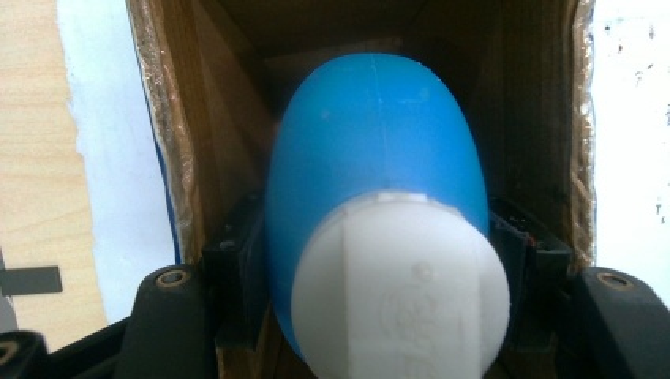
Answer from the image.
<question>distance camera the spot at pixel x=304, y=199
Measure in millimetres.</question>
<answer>74 mm</answer>
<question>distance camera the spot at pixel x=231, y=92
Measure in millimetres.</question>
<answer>129 mm</answer>
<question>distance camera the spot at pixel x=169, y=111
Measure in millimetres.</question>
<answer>75 mm</answer>
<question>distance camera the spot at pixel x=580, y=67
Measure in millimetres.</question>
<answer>77 mm</answer>
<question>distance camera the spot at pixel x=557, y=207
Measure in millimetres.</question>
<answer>72 mm</answer>
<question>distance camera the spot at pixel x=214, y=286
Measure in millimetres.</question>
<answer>70 mm</answer>
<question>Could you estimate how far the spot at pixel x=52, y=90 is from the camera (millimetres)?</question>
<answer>244 mm</answer>
